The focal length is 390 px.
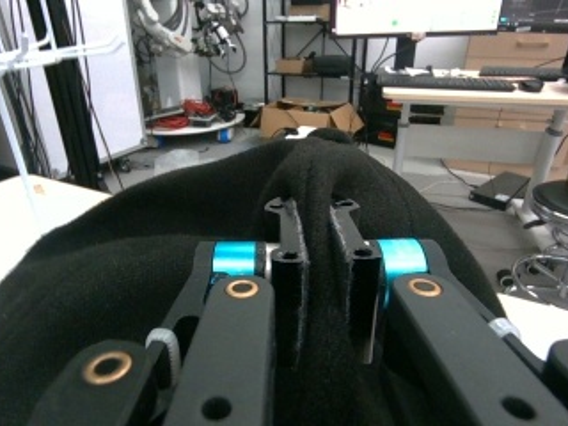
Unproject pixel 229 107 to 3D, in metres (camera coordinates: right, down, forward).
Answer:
(-0.457, -0.888, 3.227)

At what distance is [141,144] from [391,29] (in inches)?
72.89

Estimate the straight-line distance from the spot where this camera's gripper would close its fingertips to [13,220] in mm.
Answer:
512

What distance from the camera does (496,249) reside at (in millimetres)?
1648

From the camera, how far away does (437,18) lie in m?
1.465

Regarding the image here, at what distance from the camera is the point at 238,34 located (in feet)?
10.467

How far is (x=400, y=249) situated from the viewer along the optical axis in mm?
86

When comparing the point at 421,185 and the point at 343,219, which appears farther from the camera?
the point at 421,185

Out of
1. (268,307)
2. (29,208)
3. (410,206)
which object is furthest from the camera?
(29,208)

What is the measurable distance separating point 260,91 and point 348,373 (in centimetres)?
349.0

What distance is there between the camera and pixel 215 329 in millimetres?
60

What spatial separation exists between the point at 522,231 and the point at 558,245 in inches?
16.10

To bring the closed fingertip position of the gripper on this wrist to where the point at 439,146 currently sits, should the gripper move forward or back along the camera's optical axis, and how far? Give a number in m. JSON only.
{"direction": "forward", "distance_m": 1.670}

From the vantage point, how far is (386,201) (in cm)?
13.4

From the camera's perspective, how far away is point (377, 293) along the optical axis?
0.271 ft

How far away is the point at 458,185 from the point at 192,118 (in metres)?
1.929

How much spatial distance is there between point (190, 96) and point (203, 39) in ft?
1.433

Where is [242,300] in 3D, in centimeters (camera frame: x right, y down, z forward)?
(-0.7, 1.5, 6.7)

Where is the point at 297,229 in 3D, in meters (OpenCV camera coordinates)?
(0.003, 0.004, 0.094)

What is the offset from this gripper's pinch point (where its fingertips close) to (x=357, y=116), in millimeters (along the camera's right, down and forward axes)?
(536, -720, 2756)

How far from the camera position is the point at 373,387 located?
0.083 m

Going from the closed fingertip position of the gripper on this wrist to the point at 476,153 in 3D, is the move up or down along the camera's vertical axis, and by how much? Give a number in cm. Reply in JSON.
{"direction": "up", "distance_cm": 27.4}

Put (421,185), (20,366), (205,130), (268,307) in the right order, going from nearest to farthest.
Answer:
1. (268,307)
2. (20,366)
3. (421,185)
4. (205,130)

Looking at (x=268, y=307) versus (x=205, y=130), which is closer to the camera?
(x=268, y=307)

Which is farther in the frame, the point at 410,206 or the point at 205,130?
the point at 205,130

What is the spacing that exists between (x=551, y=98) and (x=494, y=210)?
0.884m

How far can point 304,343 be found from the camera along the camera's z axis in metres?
0.084
